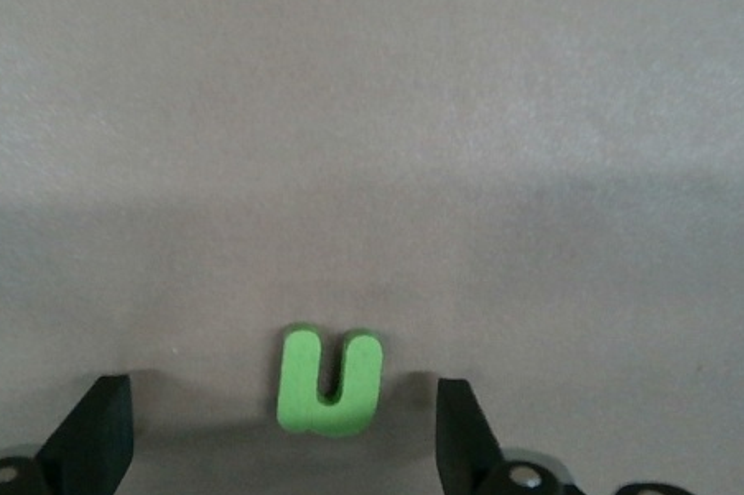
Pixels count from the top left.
In gripper coordinates, the vertical delta from the gripper's pointing axis to the small green letter is 0.01 meters up.
To center on the small green letter, the arm must translate right.
The photo places the small green letter at a depth of 0.15 meters.
